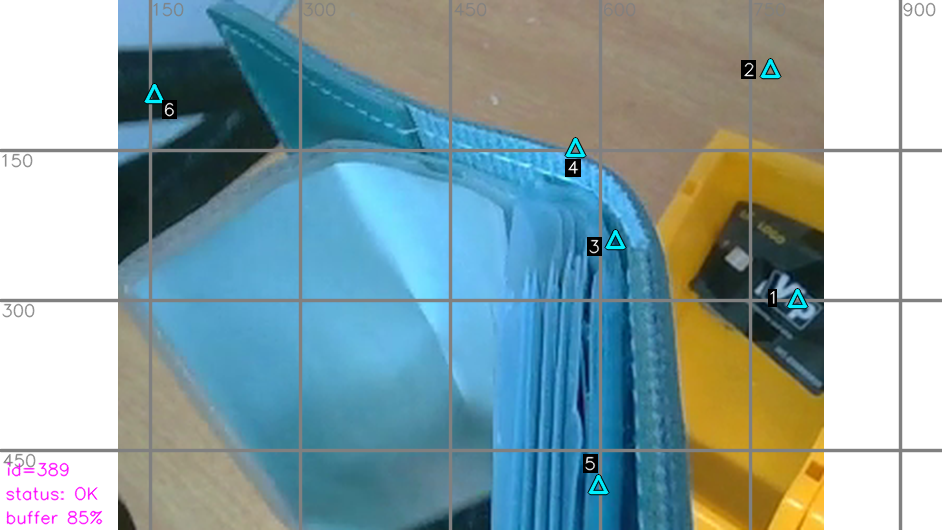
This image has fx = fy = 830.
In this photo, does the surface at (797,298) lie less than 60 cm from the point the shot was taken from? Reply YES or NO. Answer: YES.
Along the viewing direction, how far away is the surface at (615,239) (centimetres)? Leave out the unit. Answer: 9
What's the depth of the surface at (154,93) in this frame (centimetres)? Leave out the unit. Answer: 16
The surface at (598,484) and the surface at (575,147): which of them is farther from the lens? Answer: surface at (575,147)
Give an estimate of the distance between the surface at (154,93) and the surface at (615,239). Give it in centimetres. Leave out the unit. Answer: 10
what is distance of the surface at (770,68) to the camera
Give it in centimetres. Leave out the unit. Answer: 47
